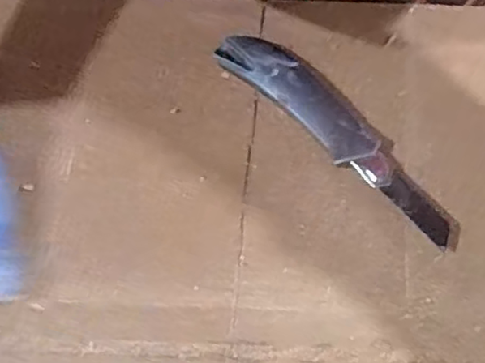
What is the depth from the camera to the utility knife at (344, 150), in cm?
41.6
